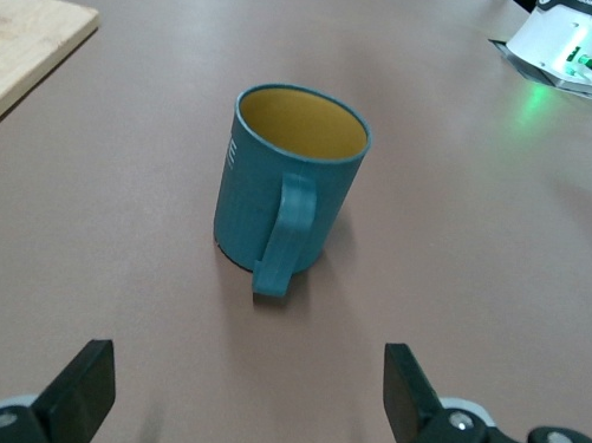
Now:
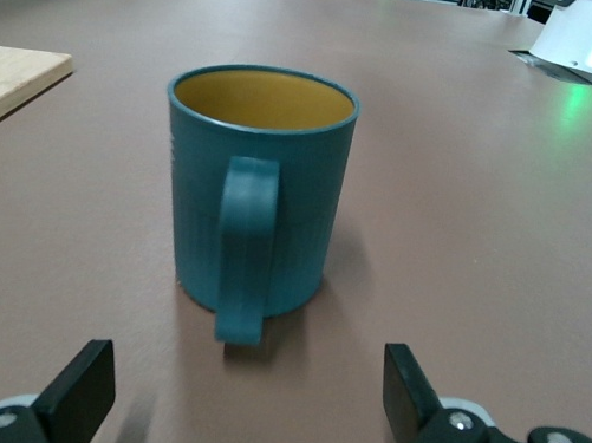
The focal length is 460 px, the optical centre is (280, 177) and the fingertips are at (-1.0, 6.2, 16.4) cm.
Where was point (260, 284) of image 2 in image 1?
[293, 257]
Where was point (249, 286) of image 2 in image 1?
[286, 258]
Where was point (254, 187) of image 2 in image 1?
[301, 199]
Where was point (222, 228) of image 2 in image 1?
[277, 226]
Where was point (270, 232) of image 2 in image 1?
[307, 230]
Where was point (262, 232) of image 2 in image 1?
[303, 230]
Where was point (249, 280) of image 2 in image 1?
[287, 255]
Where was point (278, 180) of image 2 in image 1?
[316, 195]
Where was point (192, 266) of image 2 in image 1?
[234, 237]
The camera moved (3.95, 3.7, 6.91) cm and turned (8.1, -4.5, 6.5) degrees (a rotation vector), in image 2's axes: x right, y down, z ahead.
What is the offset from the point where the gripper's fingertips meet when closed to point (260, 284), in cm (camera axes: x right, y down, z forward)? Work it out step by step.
Match in image 1: (293, 257)
Lens distortion: small
With the camera's turn undone = (293, 257) rotated by (-8.1, 4.5, -6.5) degrees = (344, 323)
Disparity in x = 344 - 260 = 84 px
Pixels from centre = 344 - 280 = 64 px
Depth = (focal length × move right - pixels from centre × move ahead) / disparity = (460 × 3.95 - 64 × 6.91) / 84 = (1817 - 442.24) / 84 = 1374.76 / 84 = 16.4 cm
Right of the camera = (x - centre x) × depth / focal length = (260 - 280) × 16.4 / 460 = -0.7 cm
Down from the camera = (y - centre y) × depth / focal length = (284 - 177) × 16.4 / 460 = 3.8 cm
Offset = (right, down, depth) - fingertips = (-0.7, 3.8, 16.4) - (-1.0, 6.2, 16.4) = (0.3, -2.4, 0.0) cm
Is that point where the fingertips would close? no
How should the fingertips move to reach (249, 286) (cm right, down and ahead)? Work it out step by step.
Match in image 1: (286, 258)
Lens distortion: small
With the camera's turn undone = (286, 258) rotated by (-8.1, 4.5, -6.5) degrees = (336, 324)
Disparity in x = 336 - 249 = 87 px
Pixels from centre = 336 - 280 = 56 px
Depth = (focal length × move right - pixels from centre × move ahead) / disparity = (460 × 3.95 - 56 × 6.91) / 87 = (1817 - 386.96) / 87 = 1430.04 / 87 = 16.4 cm
Right of the camera = (x - centre x) × depth / focal length = (249 - 280) × 16.4 / 460 = -1.1 cm
Down from the camera = (y - centre y) × depth / focal length = (286 - 177) × 16.4 / 460 = 3.9 cm
Offset = (right, down, depth) - fingertips = (-1.1, 3.9, 16.4) - (-1.0, 6.2, 16.4) = (-0.1, -2.3, 0.0) cm
Is that point where the fingertips would close? no
